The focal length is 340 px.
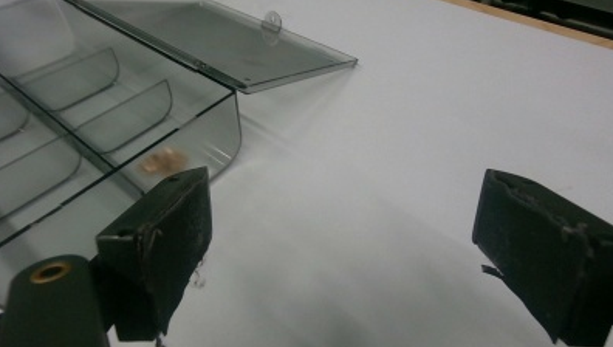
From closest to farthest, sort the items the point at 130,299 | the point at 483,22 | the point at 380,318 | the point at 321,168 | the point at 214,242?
the point at 130,299, the point at 380,318, the point at 214,242, the point at 321,168, the point at 483,22

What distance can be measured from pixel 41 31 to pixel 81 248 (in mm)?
205

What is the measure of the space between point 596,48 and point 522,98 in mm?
122

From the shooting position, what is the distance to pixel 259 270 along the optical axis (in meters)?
0.151

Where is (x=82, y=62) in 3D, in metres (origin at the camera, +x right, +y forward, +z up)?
(-0.147, 0.221, 0.073)

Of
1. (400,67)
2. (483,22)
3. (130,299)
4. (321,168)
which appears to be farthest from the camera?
(483,22)

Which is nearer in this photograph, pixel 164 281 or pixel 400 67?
pixel 164 281

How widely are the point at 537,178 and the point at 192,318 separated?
0.194 m

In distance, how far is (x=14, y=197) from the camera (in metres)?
0.171

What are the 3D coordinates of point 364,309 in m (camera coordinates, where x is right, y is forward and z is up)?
(0.024, 0.141, -0.057)

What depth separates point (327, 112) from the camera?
22.4cm

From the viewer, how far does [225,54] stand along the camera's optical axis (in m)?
0.268

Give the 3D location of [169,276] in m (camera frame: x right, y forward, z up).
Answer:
(-0.029, 0.071, -0.022)

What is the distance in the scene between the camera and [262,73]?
25.2 centimetres

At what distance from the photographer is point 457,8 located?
0.337m

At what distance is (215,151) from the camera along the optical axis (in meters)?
0.175

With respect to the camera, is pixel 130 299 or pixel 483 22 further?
pixel 483 22

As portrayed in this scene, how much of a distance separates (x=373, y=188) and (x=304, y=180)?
38mm

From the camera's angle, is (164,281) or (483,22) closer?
(164,281)

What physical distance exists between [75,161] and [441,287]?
7.93 inches

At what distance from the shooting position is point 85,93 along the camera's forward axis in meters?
0.227

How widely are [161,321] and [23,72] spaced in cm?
26.8

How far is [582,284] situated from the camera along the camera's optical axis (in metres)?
0.062
